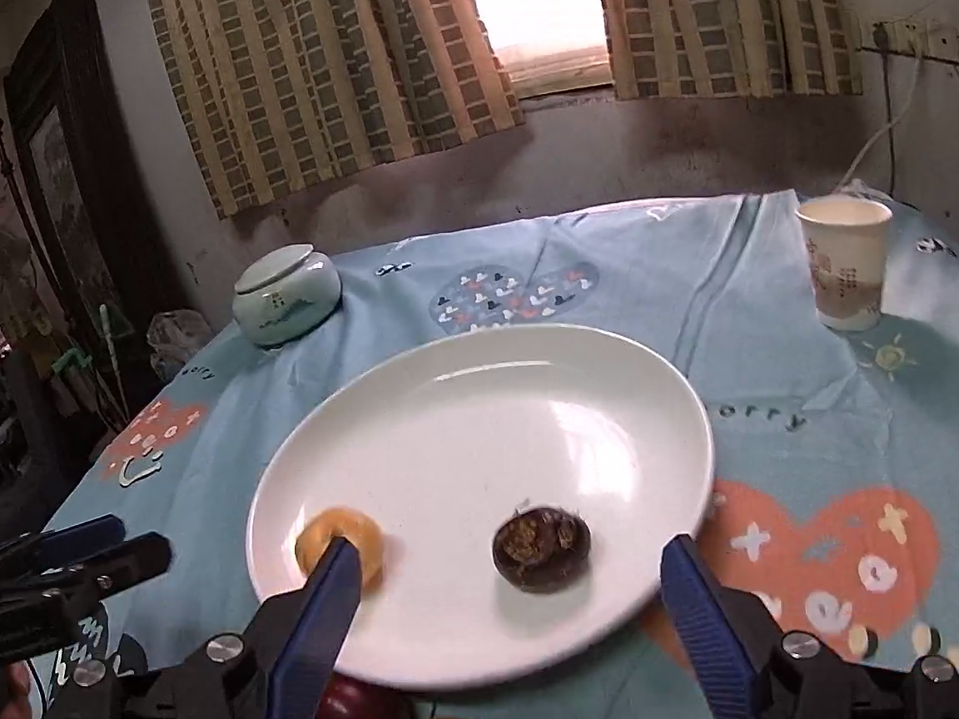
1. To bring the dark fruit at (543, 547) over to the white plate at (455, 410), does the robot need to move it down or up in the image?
up
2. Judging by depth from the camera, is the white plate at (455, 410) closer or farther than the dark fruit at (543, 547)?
farther
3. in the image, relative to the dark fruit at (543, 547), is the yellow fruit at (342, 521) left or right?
left
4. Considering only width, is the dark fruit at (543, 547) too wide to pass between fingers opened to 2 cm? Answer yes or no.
yes
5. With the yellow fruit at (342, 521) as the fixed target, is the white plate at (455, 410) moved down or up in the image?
down
